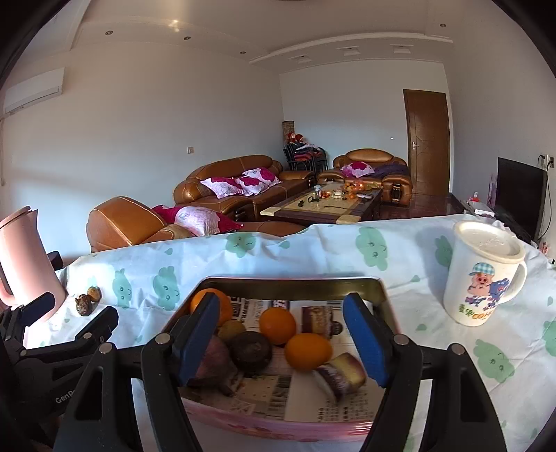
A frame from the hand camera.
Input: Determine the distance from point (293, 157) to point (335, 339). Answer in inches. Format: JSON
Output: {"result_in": 161.1}
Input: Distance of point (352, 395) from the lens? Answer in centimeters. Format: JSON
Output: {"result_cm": 13.0}
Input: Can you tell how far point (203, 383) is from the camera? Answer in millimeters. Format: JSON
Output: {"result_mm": 133}
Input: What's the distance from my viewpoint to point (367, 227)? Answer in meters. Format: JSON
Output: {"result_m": 0.279}
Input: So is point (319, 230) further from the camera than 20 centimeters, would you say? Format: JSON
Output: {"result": true}
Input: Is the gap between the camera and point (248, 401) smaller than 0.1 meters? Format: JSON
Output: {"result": false}
